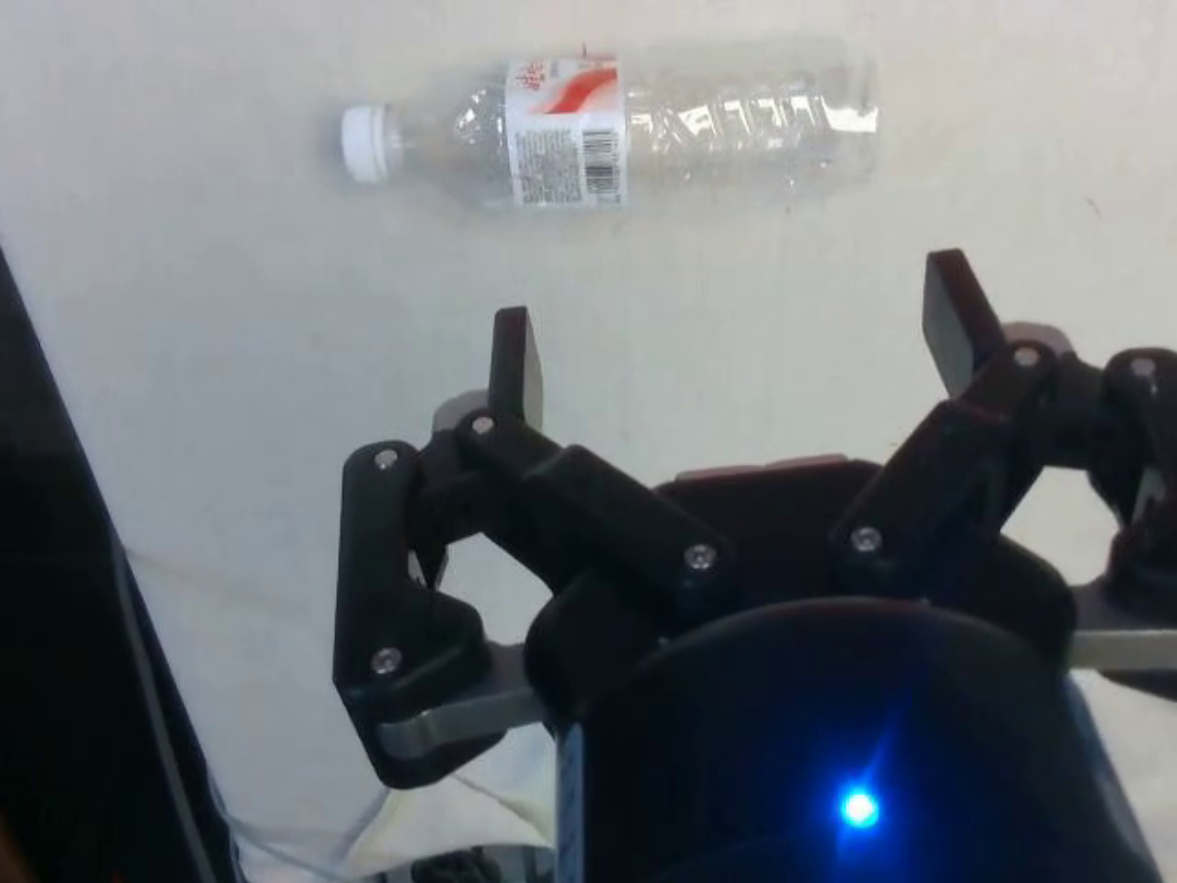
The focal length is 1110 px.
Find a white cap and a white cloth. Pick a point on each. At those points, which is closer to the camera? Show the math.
White cap: at (368, 144), depth: about 47.7 cm
White cloth: at (221, 352), depth: about 59.1 cm
Comparison: 47.7 < 59.1
Closer: white cap
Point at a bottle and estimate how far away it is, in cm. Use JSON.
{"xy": [607, 127], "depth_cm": 45.3}
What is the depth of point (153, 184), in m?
0.53
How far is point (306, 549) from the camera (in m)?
0.68
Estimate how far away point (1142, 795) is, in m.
0.84
